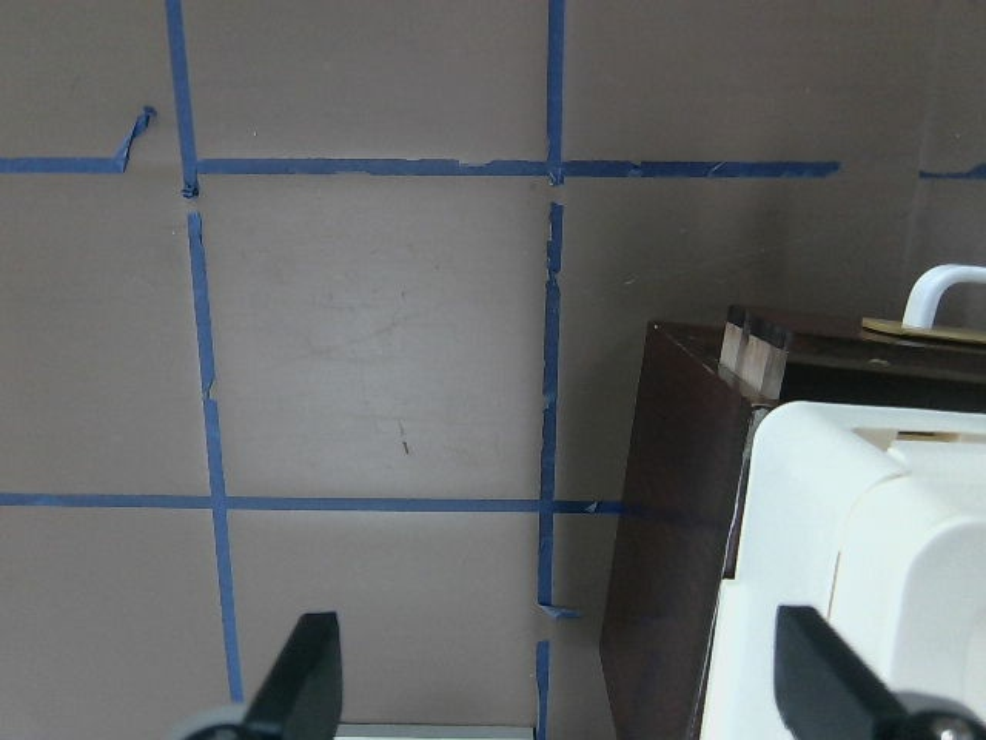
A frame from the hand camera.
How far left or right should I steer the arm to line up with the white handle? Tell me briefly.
Looks like 0.209 m right.
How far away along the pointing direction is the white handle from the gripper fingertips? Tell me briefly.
About 0.211 m.
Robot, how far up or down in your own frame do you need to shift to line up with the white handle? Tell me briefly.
A correction of 0.082 m up.
